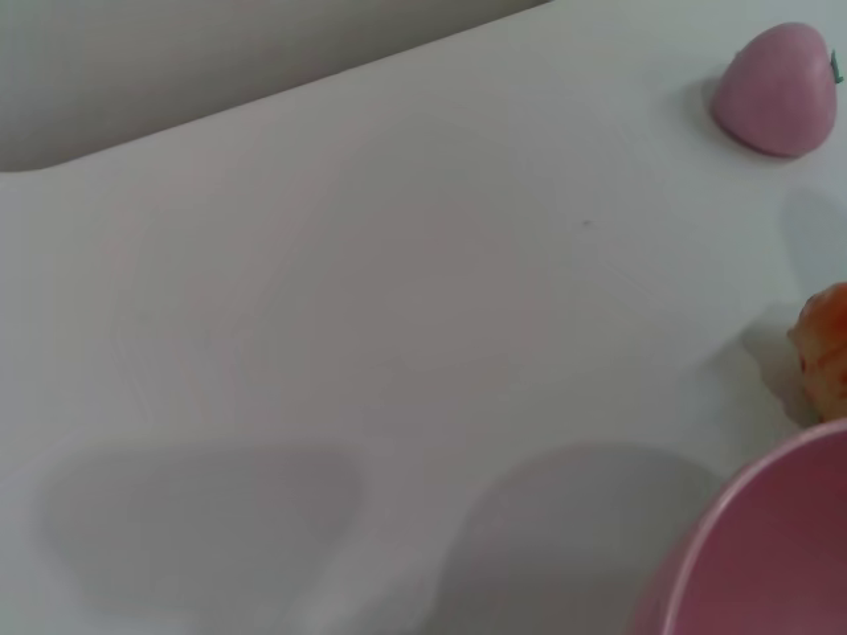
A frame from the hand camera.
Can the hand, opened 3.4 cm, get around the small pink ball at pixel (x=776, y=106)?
no
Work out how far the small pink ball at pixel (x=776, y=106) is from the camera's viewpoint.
about 40.3 cm
